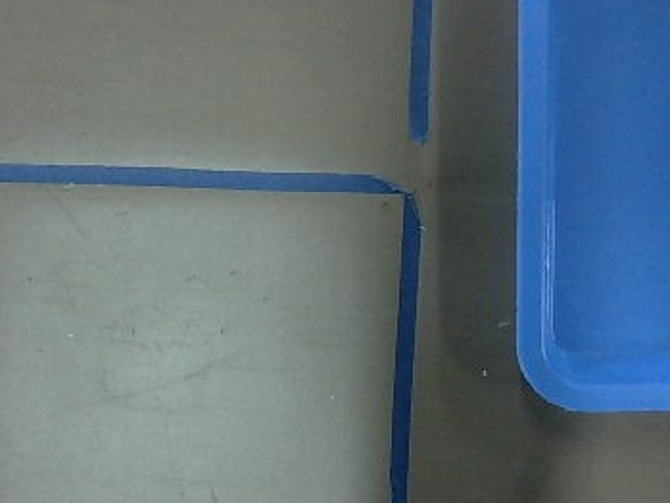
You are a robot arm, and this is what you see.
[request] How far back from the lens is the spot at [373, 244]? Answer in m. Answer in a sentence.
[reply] The camera is separated from the spot at [373, 244] by 0.487 metres.
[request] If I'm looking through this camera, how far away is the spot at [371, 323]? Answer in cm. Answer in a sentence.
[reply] Seen from the camera, the spot at [371, 323] lies at a depth of 49.3 centimetres.
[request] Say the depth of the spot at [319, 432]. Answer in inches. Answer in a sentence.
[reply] The distance between the lens and the spot at [319, 432] is 19.7 inches.
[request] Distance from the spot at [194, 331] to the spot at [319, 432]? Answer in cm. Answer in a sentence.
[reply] The spot at [319, 432] and the spot at [194, 331] are 9.1 centimetres apart.
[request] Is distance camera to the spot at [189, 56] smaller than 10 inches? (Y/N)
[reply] N
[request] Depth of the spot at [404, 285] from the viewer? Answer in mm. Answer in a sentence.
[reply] The spot at [404, 285] sits 490 millimetres from the camera.
